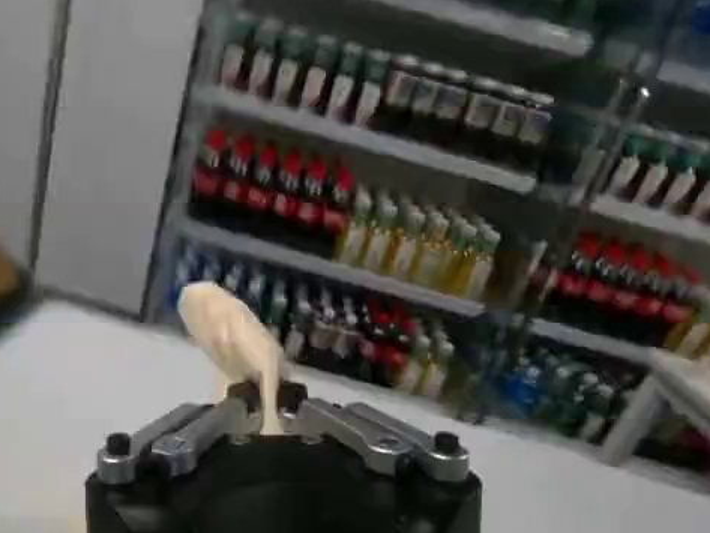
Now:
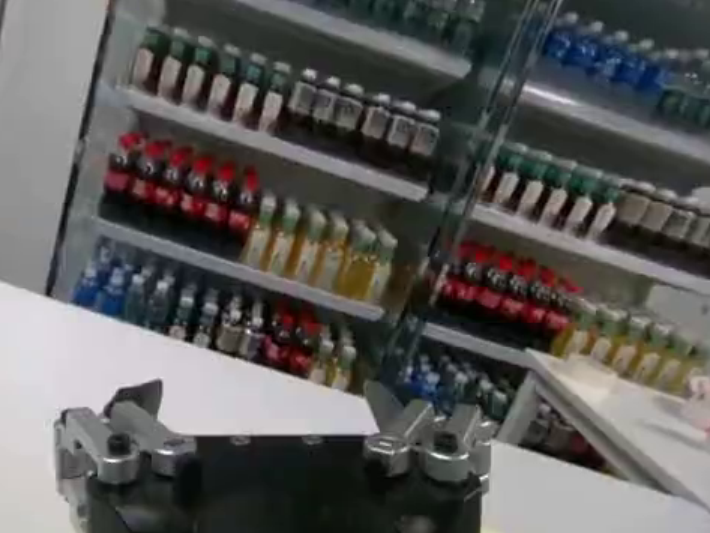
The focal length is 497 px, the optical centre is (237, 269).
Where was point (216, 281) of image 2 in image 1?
[304, 276]
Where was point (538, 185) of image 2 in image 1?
[660, 170]
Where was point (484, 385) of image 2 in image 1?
[587, 377]
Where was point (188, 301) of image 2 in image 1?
[281, 300]
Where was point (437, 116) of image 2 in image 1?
[550, 100]
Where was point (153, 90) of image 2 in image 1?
[243, 88]
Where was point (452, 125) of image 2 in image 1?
[568, 110]
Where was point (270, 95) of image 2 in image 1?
[368, 86]
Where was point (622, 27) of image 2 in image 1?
out of view
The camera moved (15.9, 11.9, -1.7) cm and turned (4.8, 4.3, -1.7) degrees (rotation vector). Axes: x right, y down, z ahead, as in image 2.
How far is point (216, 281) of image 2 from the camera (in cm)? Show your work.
Match in image 1: (304, 276)
Lens distortion: small
With the camera's turn undone = (304, 276) rotated by (-4.8, -4.3, 1.7) degrees = (266, 319)
Disparity in x = 266 − 216 = 50 px
Pixels from centre = 266 − 237 = 29 px
Depth = (focal length × move right − pixels from centre × move ahead) ÷ disparity = (497 × 15.9 − 29 × (-1.7)) ÷ 50 = (7902.3 − (-49.3)) ÷ 50 = 7951.6 ÷ 50 = 159.0 cm
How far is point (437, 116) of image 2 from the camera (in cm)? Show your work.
Match in image 1: (550, 100)
Lens distortion: small
With the camera's turn undone = (550, 100) rotated by (-4.8, -4.3, 1.7) degrees = (498, 159)
Disparity in x = 498 − 437 = 61 px
Pixels from centre = 498 − 237 = 261 px
Depth = (focal length × move right − pixels from centre × move ahead) ÷ disparity = (497 × 15.9 − 261 × (-1.7)) ÷ 61 = (7902.3 − (-443.7)) ÷ 61 = 8346 ÷ 61 = 136.8 cm
